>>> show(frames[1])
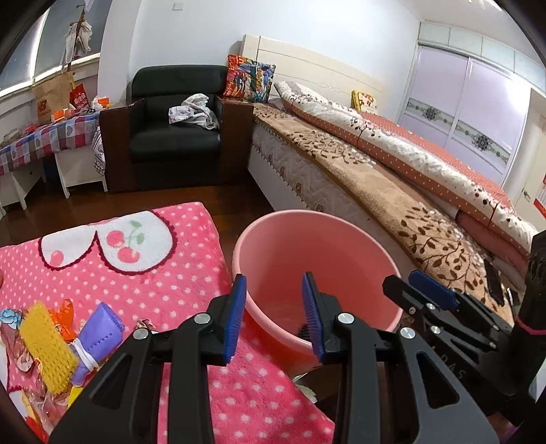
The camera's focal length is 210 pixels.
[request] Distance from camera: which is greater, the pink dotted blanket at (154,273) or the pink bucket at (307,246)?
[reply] the pink bucket
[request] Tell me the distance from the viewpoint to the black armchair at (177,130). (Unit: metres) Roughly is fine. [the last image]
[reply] approx. 1.05m
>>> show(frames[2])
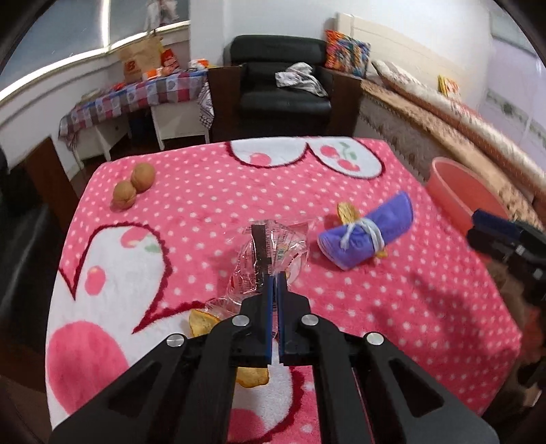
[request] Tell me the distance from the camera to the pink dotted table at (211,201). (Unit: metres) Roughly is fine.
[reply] approx. 0.23m
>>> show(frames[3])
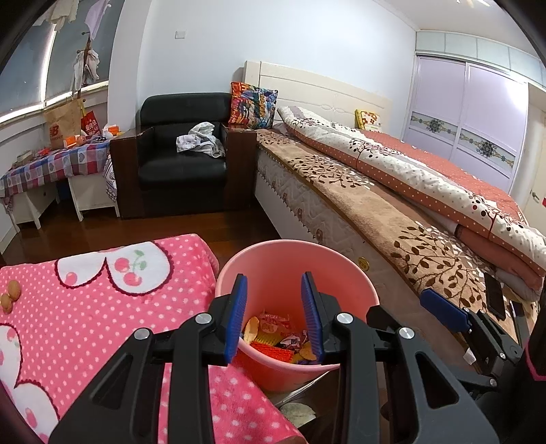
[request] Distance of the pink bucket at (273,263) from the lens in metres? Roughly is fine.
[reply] approx. 0.35m
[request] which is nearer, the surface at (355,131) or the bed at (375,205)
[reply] the bed at (375,205)
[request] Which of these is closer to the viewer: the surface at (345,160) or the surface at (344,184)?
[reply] the surface at (344,184)
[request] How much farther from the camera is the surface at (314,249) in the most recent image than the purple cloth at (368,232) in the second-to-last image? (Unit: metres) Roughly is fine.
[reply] 0.19m
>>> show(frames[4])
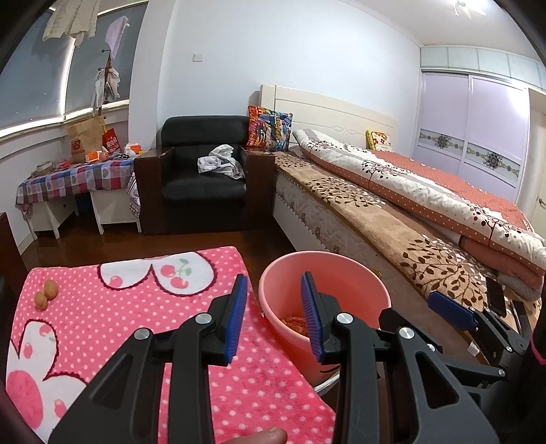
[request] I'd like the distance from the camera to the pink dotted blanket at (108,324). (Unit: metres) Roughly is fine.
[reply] approx. 0.22m
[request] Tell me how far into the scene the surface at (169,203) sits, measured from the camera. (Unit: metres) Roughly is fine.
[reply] approx. 1.21m
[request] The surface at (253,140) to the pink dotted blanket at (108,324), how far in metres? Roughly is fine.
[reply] approx. 1.59m
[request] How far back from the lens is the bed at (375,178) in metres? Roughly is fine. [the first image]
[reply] approx. 0.59m
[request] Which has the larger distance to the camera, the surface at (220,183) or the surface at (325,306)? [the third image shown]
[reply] the surface at (220,183)
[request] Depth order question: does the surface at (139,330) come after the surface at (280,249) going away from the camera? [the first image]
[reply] no
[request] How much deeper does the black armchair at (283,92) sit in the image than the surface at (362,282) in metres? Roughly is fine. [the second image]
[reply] approx. 0.93m
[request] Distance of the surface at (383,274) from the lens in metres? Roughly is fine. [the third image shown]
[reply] approx. 0.47m
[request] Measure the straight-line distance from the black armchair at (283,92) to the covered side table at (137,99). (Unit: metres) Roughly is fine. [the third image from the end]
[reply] approx. 0.94m
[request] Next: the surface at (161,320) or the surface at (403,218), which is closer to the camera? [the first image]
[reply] the surface at (161,320)
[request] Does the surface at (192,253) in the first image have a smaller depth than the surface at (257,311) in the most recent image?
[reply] yes
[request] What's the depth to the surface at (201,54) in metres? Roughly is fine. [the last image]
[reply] approx. 1.36m
